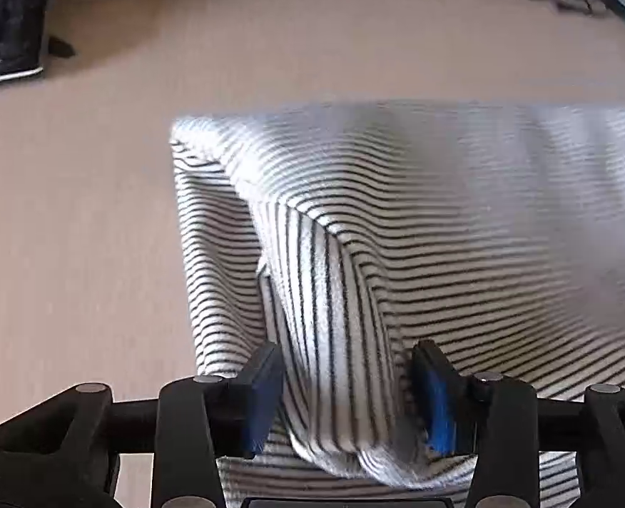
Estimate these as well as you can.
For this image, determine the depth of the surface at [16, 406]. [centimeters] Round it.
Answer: 18 cm.
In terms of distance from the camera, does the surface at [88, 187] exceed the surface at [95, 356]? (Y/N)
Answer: Y.
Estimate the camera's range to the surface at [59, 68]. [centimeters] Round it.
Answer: 31 cm.
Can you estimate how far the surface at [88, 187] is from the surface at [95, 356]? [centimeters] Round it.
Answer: 9 cm.
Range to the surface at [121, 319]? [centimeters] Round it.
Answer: 21 cm.
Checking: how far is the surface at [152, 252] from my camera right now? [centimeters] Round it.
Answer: 23 cm.
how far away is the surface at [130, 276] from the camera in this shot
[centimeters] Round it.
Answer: 22 cm.
